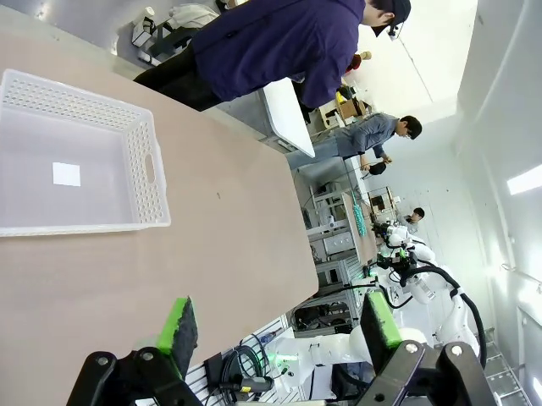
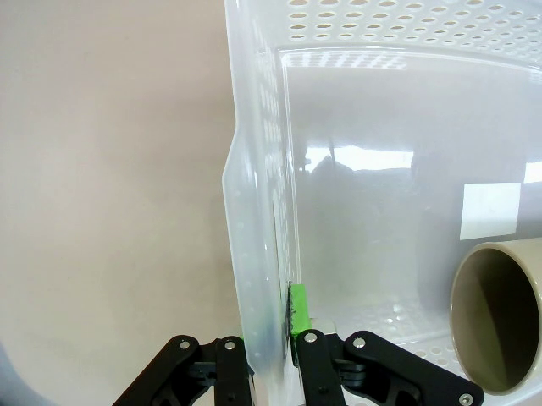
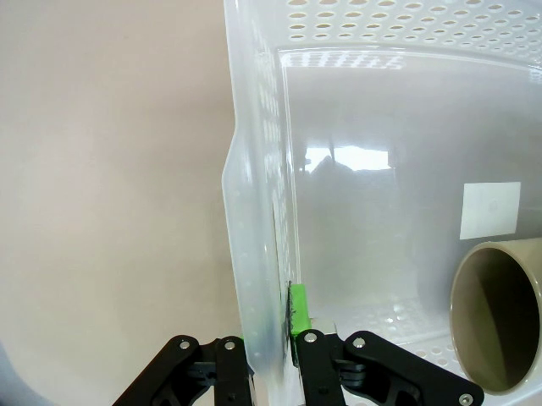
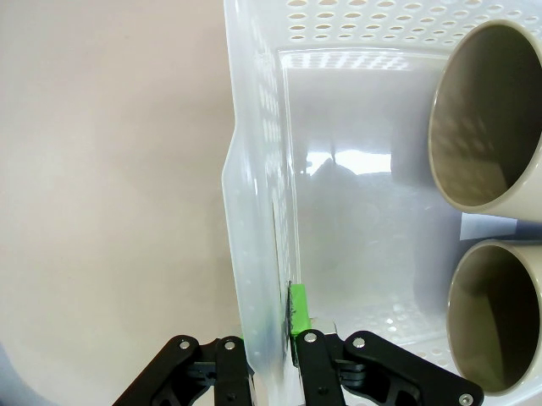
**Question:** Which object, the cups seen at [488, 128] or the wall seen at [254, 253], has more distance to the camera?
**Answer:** cups

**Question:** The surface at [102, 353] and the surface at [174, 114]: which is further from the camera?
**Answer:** surface at [102, 353]

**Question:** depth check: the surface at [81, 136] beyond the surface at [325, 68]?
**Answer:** yes

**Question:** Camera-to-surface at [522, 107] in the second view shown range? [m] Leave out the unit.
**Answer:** 0.139

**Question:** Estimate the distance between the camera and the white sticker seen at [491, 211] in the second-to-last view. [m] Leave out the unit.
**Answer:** 0.163

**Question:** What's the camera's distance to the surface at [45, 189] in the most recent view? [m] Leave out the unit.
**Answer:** 0.197

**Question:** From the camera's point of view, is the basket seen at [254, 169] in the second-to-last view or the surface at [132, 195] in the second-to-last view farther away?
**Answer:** surface at [132, 195] in the second-to-last view

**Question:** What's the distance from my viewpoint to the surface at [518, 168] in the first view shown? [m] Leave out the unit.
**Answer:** 2.737

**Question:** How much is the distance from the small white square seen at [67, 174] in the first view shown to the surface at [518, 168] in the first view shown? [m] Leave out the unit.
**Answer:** 4.001

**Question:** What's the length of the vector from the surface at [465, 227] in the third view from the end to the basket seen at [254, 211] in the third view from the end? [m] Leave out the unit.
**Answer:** 0.146

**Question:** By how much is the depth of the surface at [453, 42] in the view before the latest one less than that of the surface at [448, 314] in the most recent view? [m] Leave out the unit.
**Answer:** 0.034

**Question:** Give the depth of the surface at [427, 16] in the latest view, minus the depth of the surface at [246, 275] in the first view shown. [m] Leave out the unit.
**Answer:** -0.646

